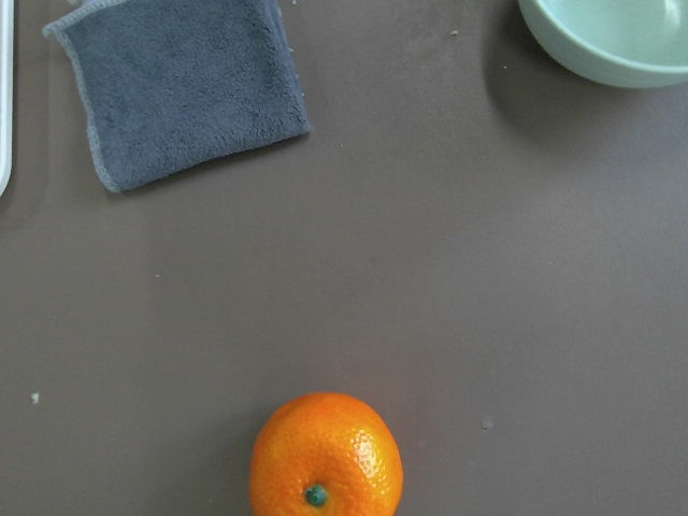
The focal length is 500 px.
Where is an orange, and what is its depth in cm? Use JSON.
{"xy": [326, 459], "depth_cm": 21.3}
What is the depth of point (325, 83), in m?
0.29
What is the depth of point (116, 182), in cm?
28.3
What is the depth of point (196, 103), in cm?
28.5
